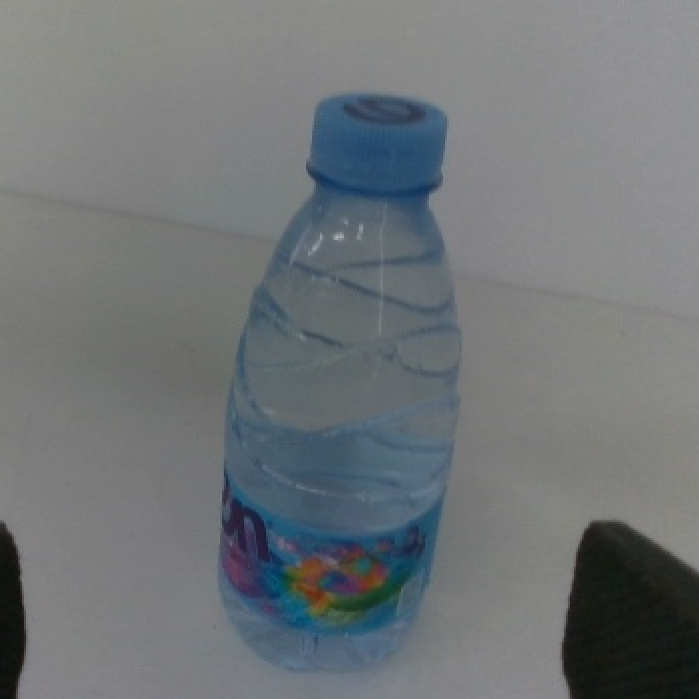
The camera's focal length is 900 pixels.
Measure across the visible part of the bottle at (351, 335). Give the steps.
Physical size ≈ 15.8 cm
Endpoints: (310, 668), (381, 95)
Size in the image = √((381 - 310)² + (668 - 95)²) = 577 px
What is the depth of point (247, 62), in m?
0.489
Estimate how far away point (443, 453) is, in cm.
23.9
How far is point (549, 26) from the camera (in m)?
0.437
